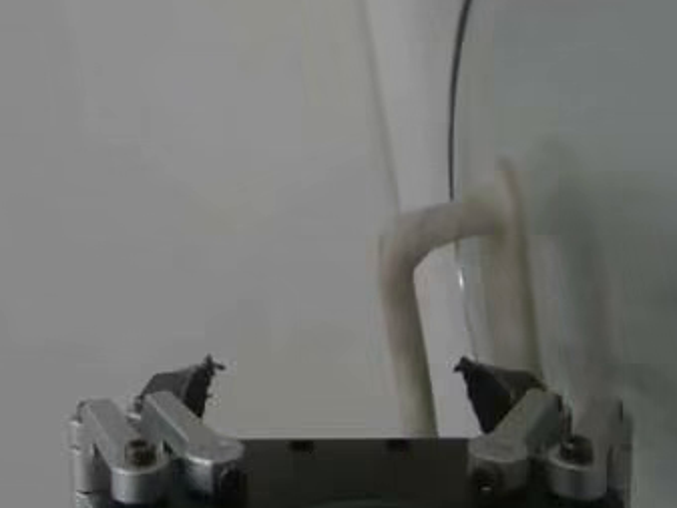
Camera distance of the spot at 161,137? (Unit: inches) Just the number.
20.8

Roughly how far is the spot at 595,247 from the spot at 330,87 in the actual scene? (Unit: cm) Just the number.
36.2

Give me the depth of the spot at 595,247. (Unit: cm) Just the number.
22.7

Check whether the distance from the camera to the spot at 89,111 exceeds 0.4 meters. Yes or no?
Yes.

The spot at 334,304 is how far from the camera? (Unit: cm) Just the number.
56.0

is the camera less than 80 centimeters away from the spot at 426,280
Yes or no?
Yes.

